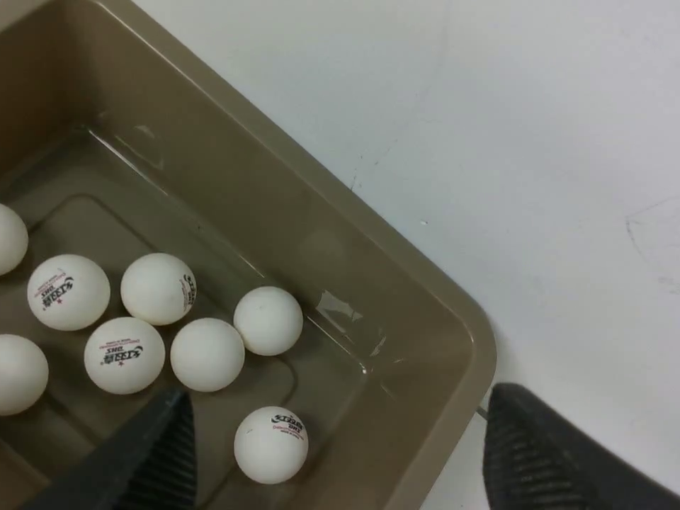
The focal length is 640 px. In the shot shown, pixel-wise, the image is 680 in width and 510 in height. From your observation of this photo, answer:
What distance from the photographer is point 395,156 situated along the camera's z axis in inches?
11.49

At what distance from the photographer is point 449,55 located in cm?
23.4

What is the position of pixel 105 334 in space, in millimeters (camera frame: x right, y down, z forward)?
(-111, 38, 302)

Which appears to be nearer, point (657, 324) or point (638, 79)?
point (638, 79)

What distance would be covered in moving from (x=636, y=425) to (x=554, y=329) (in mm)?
68

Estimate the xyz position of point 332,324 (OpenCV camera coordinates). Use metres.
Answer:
(-0.004, 0.041, 0.378)

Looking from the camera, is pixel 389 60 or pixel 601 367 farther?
pixel 601 367

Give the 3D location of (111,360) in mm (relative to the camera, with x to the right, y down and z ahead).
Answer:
(-107, 50, 298)

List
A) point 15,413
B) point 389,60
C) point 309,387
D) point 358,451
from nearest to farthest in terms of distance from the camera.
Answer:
point 389,60
point 15,413
point 358,451
point 309,387

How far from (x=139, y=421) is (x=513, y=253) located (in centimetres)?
22.5

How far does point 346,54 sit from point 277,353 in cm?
16.0

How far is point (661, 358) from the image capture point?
286mm

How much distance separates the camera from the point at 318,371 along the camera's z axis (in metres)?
0.372

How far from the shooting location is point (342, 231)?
312 mm

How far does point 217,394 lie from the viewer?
0.348 meters

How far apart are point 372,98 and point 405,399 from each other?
15.2 centimetres

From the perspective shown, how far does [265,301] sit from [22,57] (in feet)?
0.543

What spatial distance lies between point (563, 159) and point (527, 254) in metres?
0.061

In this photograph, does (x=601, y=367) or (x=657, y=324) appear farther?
(x=601, y=367)

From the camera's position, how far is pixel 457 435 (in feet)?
0.941

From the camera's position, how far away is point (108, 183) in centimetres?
36.9

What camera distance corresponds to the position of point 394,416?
1.057 ft

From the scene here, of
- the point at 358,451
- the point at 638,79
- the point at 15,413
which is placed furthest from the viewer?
the point at 358,451
